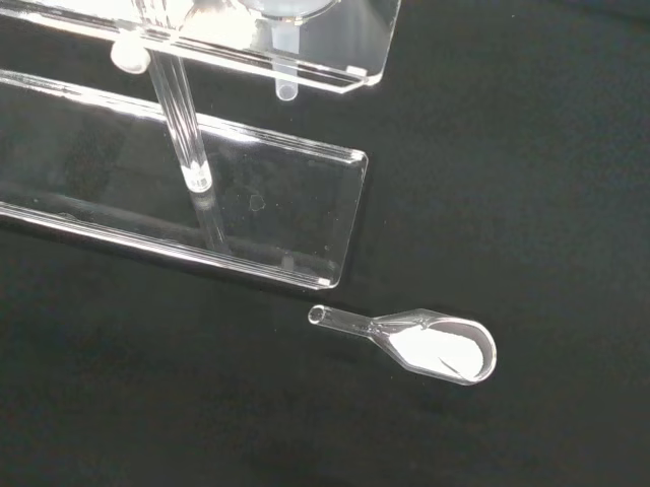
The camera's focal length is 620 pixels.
Operator: Out of the spot at pixel (315, 146) and the spot at pixel (405, 449), which one is the farther away?
a. the spot at pixel (315, 146)
b. the spot at pixel (405, 449)
Robot: a
Operator: Depth to the spot at pixel (199, 429), please.
a. 18.9 centimetres
b. 33.4 centimetres
Robot: b
Operator: Not the pixel distance, the real one: how far is the spot at pixel (375, 424) from the spot at pixel (199, 429)?
a. 4.6 centimetres
b. 2.2 centimetres
c. 1.1 centimetres
d. 9.5 centimetres
Robot: d
